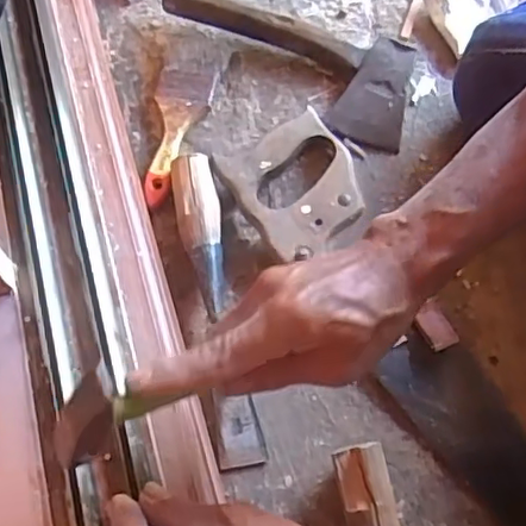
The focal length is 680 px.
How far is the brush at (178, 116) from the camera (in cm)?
67.8
